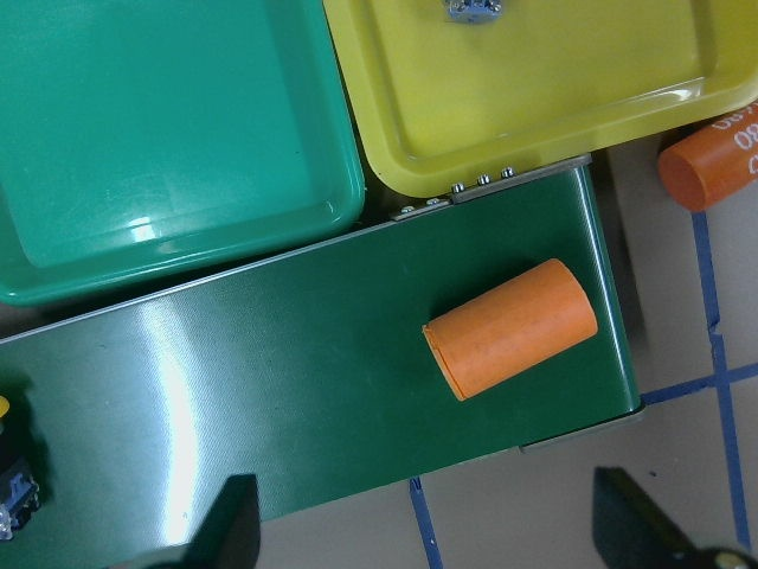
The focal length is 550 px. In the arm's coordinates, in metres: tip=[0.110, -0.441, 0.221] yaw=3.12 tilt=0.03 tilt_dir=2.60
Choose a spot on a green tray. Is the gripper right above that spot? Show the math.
Green tray: pixel (288, 370)
Spot straight below the gripper: (394, 350)
Offset right in the image ≈ -0.061 m
Offset up in the image ≈ -0.009 m
Image right, in the arm's axes = (cos(yaw), sin(yaw)) = (cos(3.12), sin(3.12)) = (-1.000, 0.022)
Image up, in the arm's axes = (-sin(yaw), cos(yaw)) = (-0.022, -1.000)
Move = offset right × image right + offset up × image up = -0.061 × (-1.000, 0.022) + (-0.009) × (-0.022, -1.000) = (0.061, 0.008) m
Goal = tip + move = (0.110, -0.441) + (0.061, 0.008) = (0.171, -0.433) m
Length of the move = √(0.061² + 0.008²) = 0.062 m
Lined up (within 0.02 m)? 0.062 ≥ 0.02, so no
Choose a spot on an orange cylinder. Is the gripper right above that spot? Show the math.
Orange cylinder: pixel (538, 314)
Spot straight below the gripper: (394, 350)
Offset right in the image ≈ 0.074 m
Offset up in the image ≈ 0.025 m
Image right, in the arm's axes = (cos(yaw), sin(yaw)) = (cos(3.12), sin(3.12)) = (-1.000, 0.022)
Image up, in the arm's axes = (-sin(yaw), cos(yaw)) = (-0.022, -1.000)
Move = offset right × image right + offset up × image up = 0.074 × (-1.000, 0.022) + 0.025 × (-0.022, -1.000) = (-0.075, -0.023) m
Goal = tip + move = (0.110, -0.441) + (-0.075, -0.023) = (0.035, -0.464) m
Length of the move = √((-0.075)² + (-0.023)²) = 0.078 m
Lined up (within 0.02 m)? 0.078 ≥ 0.02, so no
